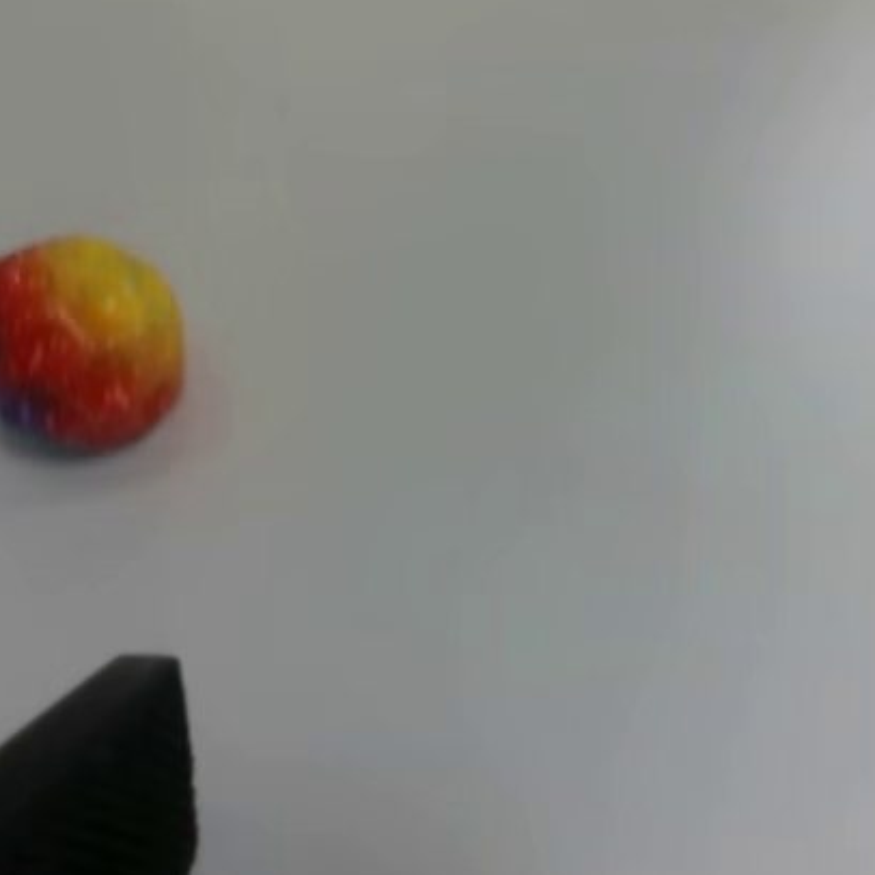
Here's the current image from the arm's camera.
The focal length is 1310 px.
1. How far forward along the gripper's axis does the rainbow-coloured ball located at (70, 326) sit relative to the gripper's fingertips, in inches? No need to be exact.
About 11in
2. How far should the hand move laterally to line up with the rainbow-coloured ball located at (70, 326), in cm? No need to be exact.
Left: 14cm
